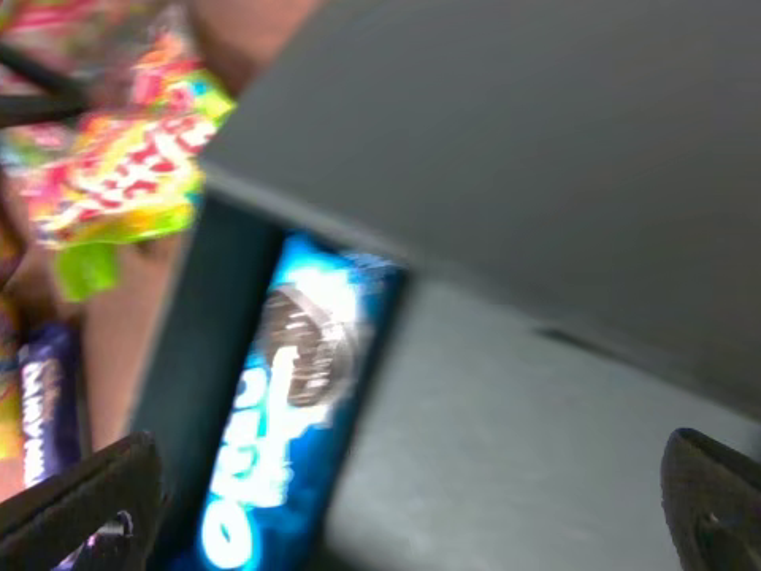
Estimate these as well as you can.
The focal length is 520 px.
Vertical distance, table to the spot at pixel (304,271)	39 mm
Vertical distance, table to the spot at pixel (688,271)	64 mm
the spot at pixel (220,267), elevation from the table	58 mm
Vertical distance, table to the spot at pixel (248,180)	75 mm
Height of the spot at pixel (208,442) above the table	32 mm
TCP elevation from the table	119 mm
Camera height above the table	207 mm
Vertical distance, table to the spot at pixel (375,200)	70 mm
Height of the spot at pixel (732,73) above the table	34 mm
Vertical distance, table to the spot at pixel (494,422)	0 mm
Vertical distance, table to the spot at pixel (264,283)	33 mm
